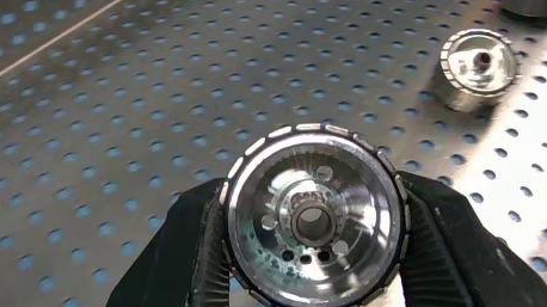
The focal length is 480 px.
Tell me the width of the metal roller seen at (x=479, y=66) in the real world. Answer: About 3.8 cm.
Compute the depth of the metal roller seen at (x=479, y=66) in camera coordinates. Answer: About 24.5 cm.
